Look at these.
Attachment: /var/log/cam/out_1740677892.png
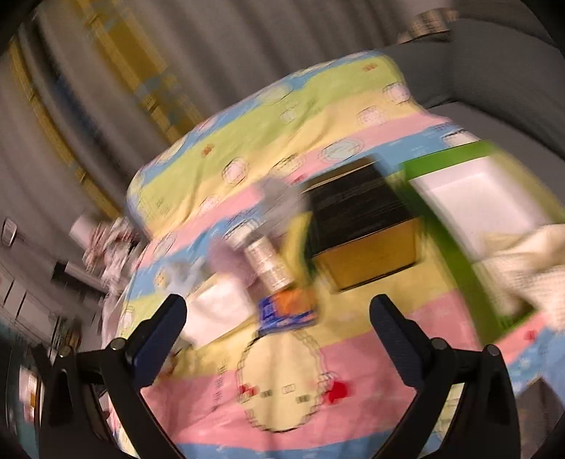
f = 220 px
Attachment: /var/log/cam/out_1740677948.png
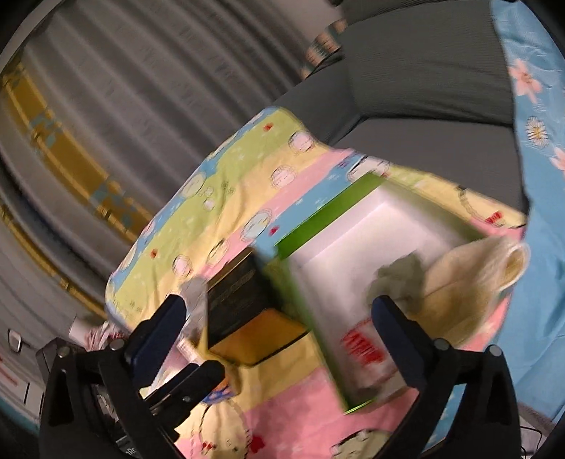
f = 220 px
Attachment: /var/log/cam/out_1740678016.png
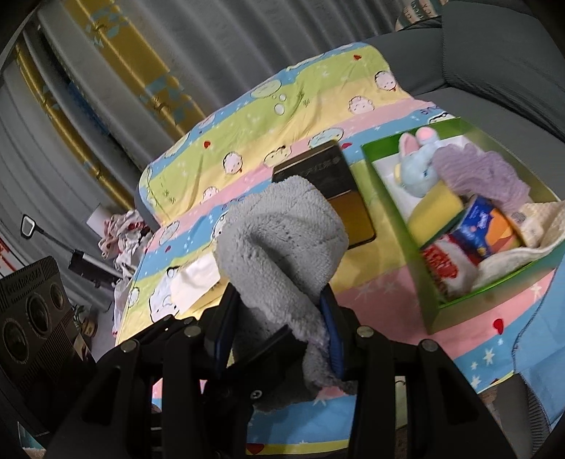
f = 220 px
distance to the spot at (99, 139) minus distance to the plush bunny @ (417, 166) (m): 0.624
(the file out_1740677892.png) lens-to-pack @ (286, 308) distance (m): 0.267
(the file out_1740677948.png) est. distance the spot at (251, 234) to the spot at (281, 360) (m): 0.348
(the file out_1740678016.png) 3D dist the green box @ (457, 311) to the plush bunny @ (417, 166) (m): 0.185
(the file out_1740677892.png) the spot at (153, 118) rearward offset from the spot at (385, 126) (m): 0.293
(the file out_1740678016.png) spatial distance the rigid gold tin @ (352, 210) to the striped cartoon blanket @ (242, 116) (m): 0.537
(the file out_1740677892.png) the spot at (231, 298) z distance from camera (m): 0.286
